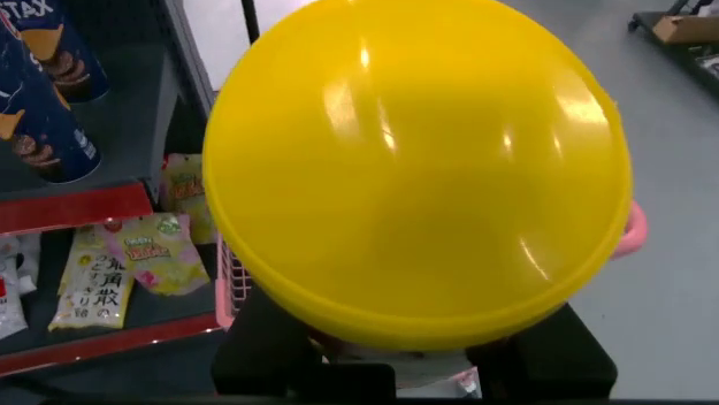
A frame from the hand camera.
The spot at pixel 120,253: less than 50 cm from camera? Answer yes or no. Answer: no
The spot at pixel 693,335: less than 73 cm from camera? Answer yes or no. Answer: no
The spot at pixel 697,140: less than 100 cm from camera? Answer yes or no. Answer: no
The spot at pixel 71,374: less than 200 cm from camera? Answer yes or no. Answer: yes
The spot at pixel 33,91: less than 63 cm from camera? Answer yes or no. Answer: yes
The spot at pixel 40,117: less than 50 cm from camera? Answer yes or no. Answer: yes
